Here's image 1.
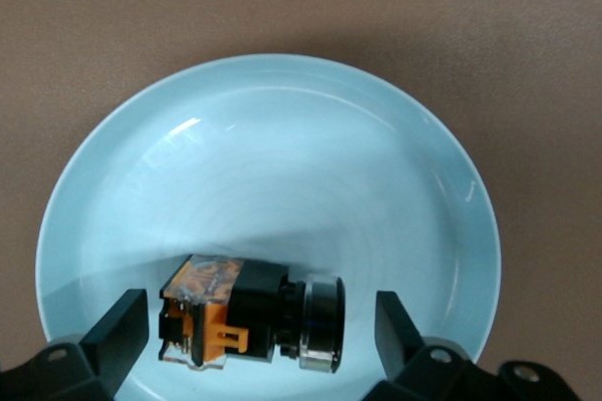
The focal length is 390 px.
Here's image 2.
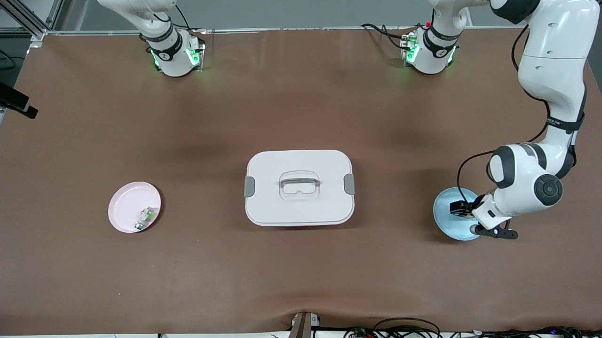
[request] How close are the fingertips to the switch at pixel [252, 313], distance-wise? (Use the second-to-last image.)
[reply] The switch at pixel [252, 313] sits 2.9 cm from the gripper's fingertips.
